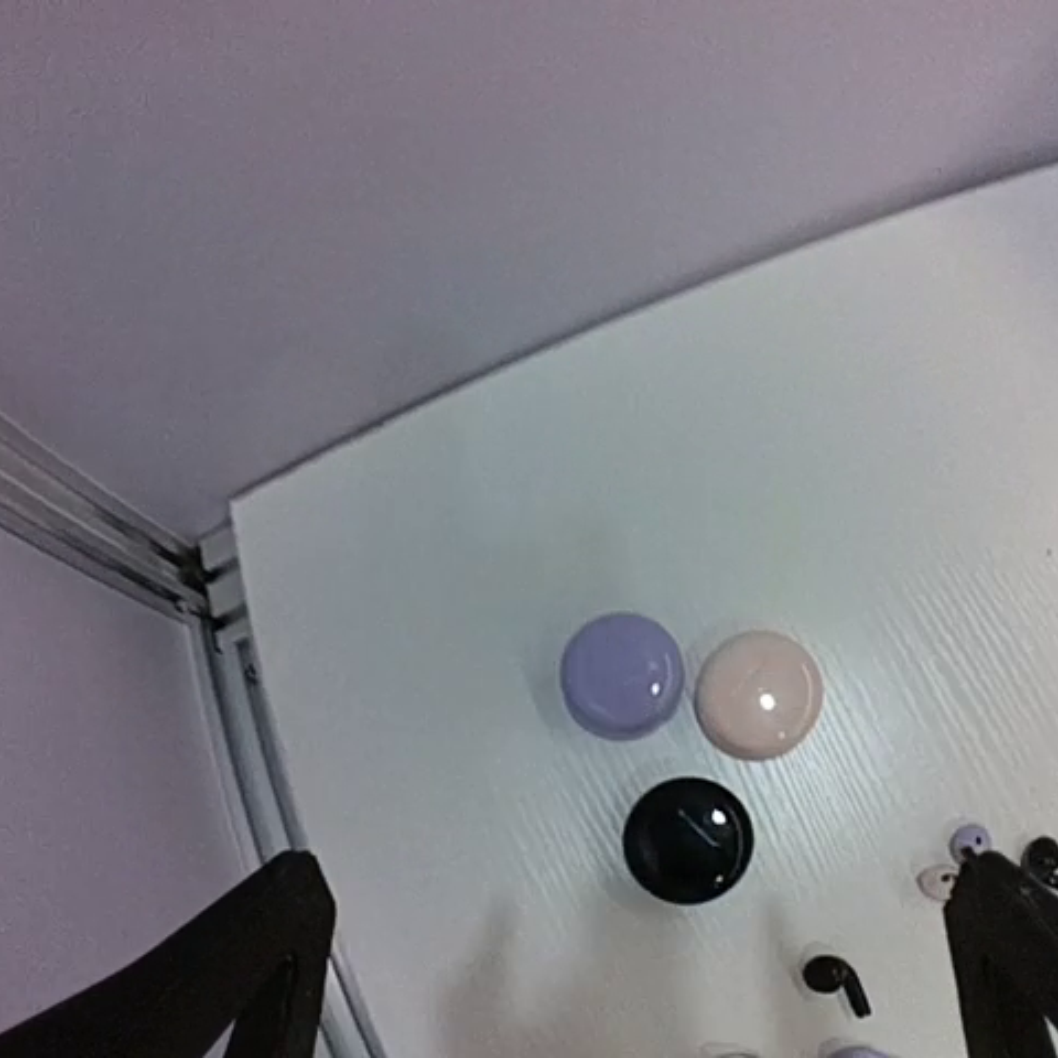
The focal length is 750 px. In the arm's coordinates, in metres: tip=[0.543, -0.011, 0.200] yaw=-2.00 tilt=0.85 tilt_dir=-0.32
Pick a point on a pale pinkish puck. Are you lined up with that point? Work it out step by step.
Pale pinkish puck: at (761, 684)
Where the gripper would land if lowered vertically: (696, 857)
Gap right in the image ≈ 0.026 m
Gap up in the image ≈ 0.066 m
Image right, in the arm's axes = (cos(yaw), sin(yaw)) = (cos(-2.00), sin(-2.00)) = (-0.416, -0.909)
Image up, in the arm's axes = (-sin(yaw), cos(yaw)) = (0.909, -0.416)
Move = gap right × image right + gap up × image up = 0.026 × (-0.416, -0.909) + 0.066 × (0.909, -0.416) = (0.049, -0.051) m
Target = tip + move = (0.543, -0.011) + (0.049, -0.051) = (0.592, -0.062) m
Length of the move = √(0.049² + (-0.051)²) = 0.071 m
Lined up (within 0.02 m)? 0.071 ≥ 0.02, so no
